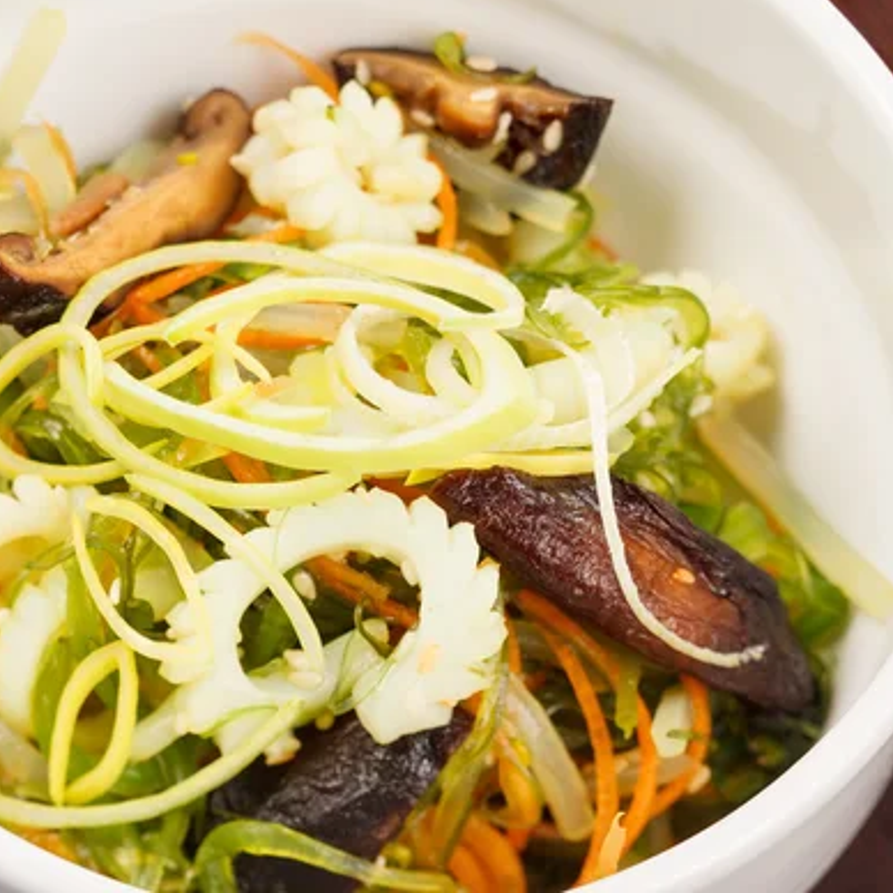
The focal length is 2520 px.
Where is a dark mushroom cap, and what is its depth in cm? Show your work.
Pixel: (659, 569)
Endpoints: (443, 477), (811, 675)
Size in pixels = √((811 - 443)² + (675 - 477)²) = 418 px
True size ≈ 4.2 cm
Depth = focal length · true size / size in pixels = 2520 · 4.2 / 418 = 25.3 cm
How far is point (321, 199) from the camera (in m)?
0.272
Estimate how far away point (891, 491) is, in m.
0.271
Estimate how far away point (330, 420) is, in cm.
25.0
